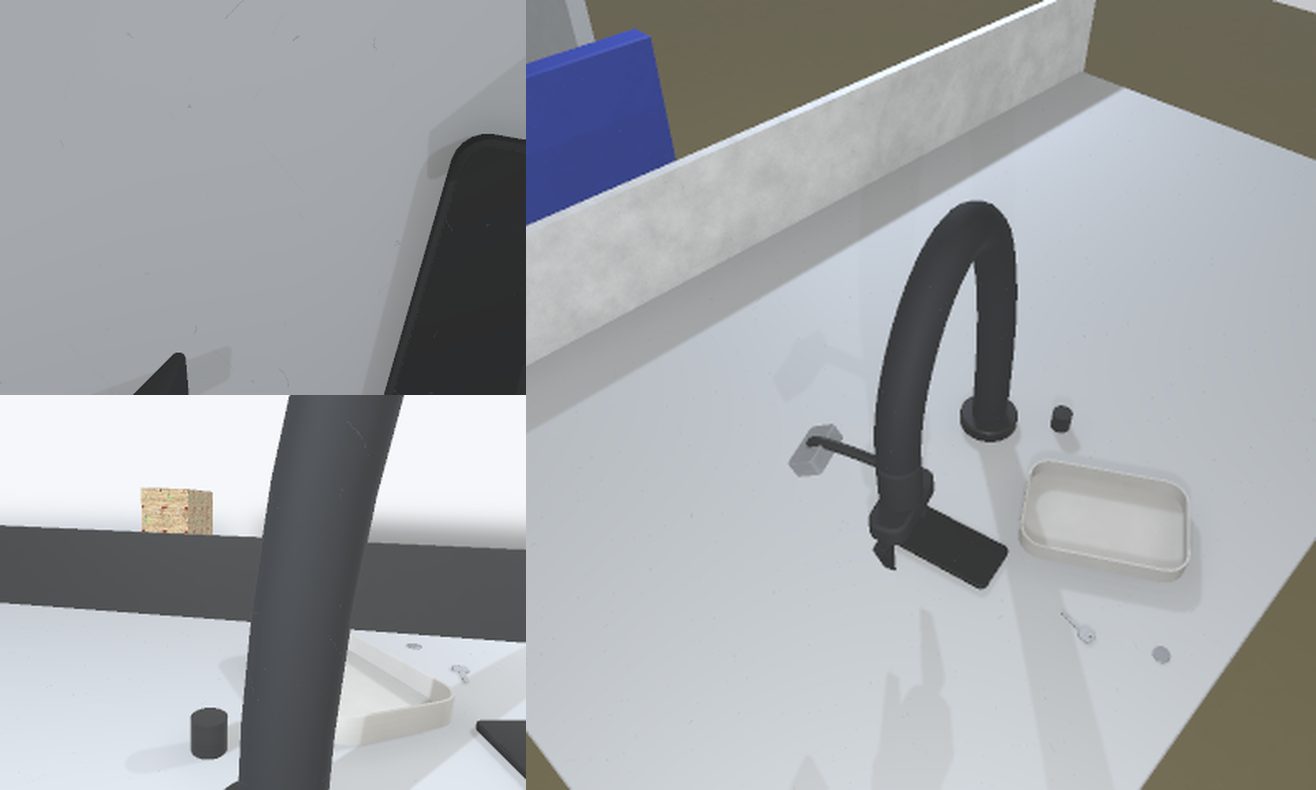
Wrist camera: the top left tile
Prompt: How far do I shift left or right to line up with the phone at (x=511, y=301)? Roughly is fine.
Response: Something like 6 centimetres right.

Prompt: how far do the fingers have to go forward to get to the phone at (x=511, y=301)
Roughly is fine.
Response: 6 centimetres in the pointing direction.

